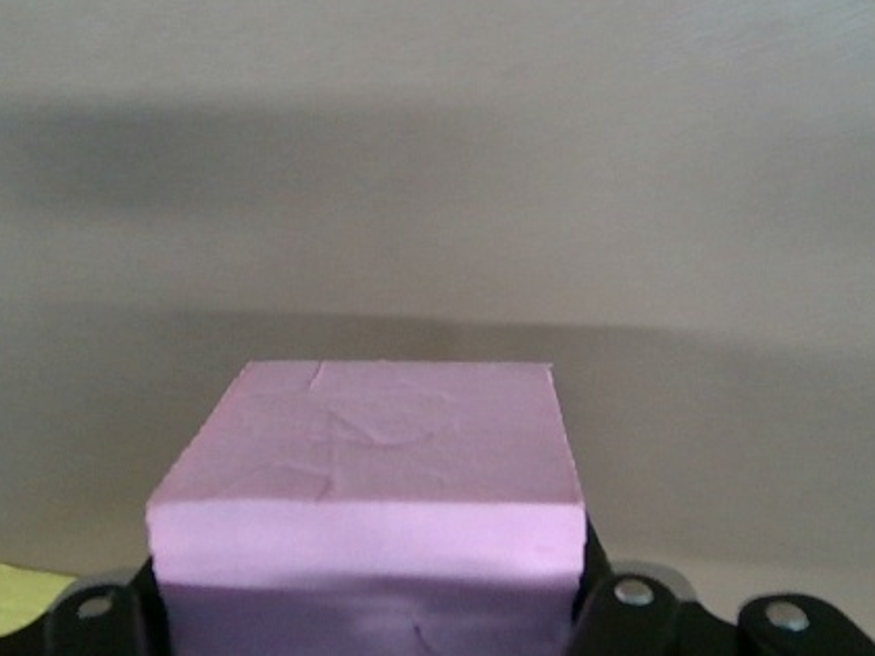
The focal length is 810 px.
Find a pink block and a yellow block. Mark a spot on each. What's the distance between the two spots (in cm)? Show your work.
Pink block: pixel (369, 523), depth ~ 10.7 cm
Yellow block: pixel (9, 596), depth ~ 24.0 cm
Gap across the image ~ 14.1 cm
Depth gap = 24.0 - 10.7 = 13.3 cm
Straight-line distance = sqrt(gap across the image**2 + depth gap**2) = sqrt(14.1**2 + 13.3**2) = 19.4 cm
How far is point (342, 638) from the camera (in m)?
0.11
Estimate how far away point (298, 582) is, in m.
0.11
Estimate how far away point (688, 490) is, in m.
0.23
